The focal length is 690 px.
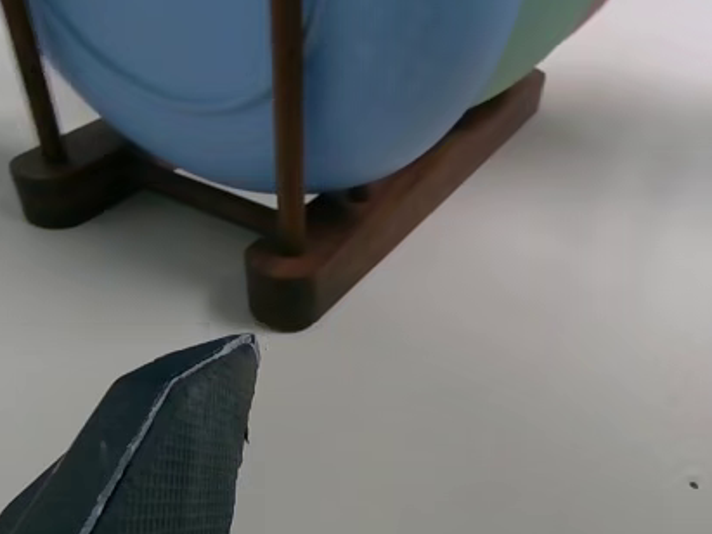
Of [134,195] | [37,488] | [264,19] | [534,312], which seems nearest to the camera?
[37,488]

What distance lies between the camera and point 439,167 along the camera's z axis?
24.9cm

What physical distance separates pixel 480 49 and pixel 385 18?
2.5 centimetres

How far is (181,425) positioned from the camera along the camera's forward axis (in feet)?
0.25

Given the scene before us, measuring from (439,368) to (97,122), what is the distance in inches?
6.08

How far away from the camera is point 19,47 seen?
21.1 cm

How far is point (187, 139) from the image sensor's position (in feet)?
0.68

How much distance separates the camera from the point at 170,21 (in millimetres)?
184

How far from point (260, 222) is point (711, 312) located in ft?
0.49

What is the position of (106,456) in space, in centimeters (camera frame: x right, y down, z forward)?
(-2.3, 1.8, 6.6)

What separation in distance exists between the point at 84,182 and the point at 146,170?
0.068ft

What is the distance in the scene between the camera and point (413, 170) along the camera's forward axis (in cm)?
24.1

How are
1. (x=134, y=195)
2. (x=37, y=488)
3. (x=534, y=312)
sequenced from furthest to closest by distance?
(x=134, y=195), (x=534, y=312), (x=37, y=488)

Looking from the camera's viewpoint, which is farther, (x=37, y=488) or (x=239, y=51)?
(x=239, y=51)

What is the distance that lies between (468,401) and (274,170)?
0.276 ft

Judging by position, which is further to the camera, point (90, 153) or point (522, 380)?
point (90, 153)

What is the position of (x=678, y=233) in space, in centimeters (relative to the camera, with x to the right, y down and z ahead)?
(12.4, -1.3, 25.4)

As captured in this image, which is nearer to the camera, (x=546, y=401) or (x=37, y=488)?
(x=37, y=488)

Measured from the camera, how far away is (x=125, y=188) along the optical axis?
0.819 ft

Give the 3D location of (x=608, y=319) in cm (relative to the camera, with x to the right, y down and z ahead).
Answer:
(8.0, 1.7, 21.1)

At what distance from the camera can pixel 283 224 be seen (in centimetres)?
19.2

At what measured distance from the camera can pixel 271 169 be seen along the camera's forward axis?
7.84 inches

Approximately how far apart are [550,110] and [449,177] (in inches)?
4.35
